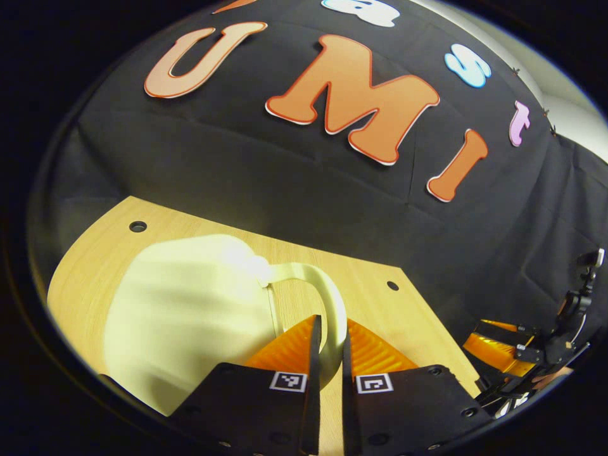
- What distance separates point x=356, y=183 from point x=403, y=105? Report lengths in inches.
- ~12 in.
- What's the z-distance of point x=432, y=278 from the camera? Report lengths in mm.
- ~723 mm.
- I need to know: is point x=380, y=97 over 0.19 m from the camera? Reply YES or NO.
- YES.
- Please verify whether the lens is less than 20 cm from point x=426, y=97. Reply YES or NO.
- NO.
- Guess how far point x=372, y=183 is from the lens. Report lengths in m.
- ~0.58 m.
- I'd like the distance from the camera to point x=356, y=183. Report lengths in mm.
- ~579 mm.
